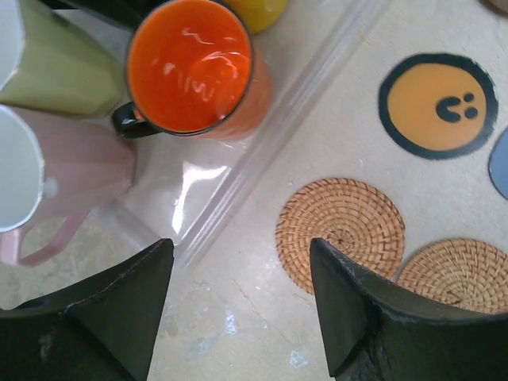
Suppose the image were accidentally flipped top-to-bottom. On which side of centre would the pale yellow-green cup @ <55, 69> then be, right or left?
1. right
2. left
-> 2.
Which way, left or right in the image, would the pale yellow-green cup @ <55, 69> be shoved if the red-orange cup @ <198, 77> were pushed straight into it?
1. right
2. left
-> 2.
Mirror this picture across its horizontal midline: is the woven coaster @ <346, 212> now right or left of centre?
1. right
2. left
-> 1.
